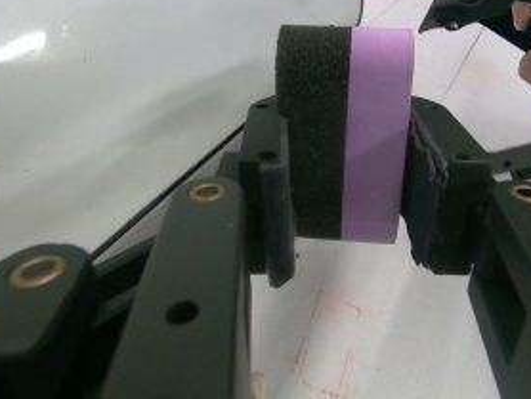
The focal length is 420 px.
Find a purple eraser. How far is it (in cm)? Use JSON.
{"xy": [381, 77], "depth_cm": 10.0}
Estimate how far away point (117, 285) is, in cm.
7.2
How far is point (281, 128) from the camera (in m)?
0.097
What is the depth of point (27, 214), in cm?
13.2
